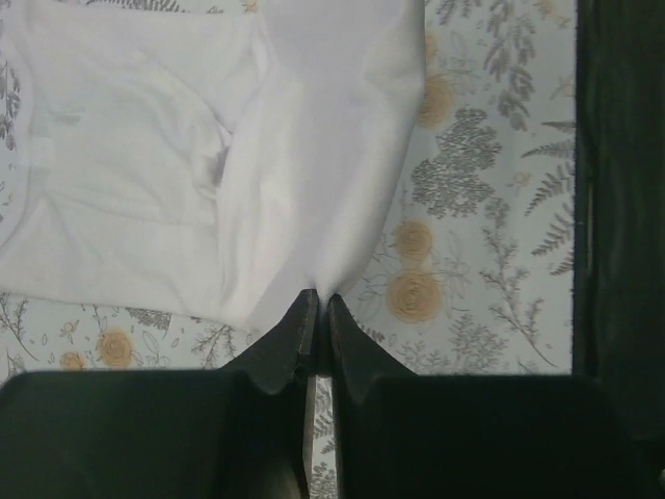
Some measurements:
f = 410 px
Question: Which is the far one, the surface at (215, 207) or the surface at (321, 135)? Return JSON.
Answer: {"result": "surface at (215, 207)"}

Question: The surface at (664, 356) further away than the surface at (277, 346)? Return JSON.
Answer: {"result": true}

Question: Compute the depth of the surface at (606, 282) in camera coordinates. In centimeters, please. Return JSON.
Answer: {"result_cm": 29}

Question: camera to the surface at (551, 244) distance pls
In centimeters, please. Return JSON.
Answer: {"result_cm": 29}

Question: How far into the scene is the surface at (611, 171), counting from the camera in centimeters? Return JSON.
Answer: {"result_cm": 29}

Question: Measure how far the surface at (321, 135) and the surface at (611, 171) are from each other. In centimeters, please. Return JSON.
Answer: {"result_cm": 25}

